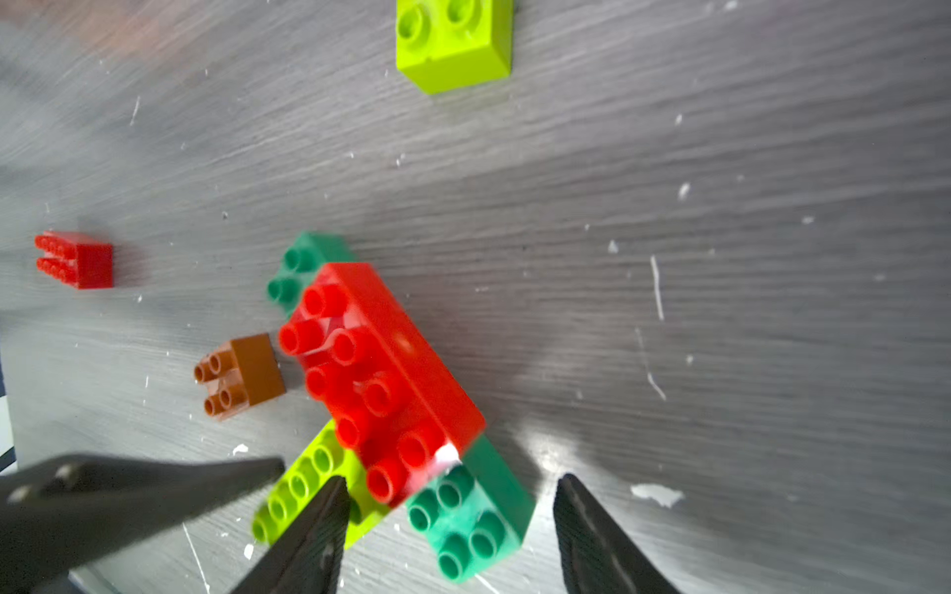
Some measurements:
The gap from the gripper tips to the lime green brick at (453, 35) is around 0.120 m.
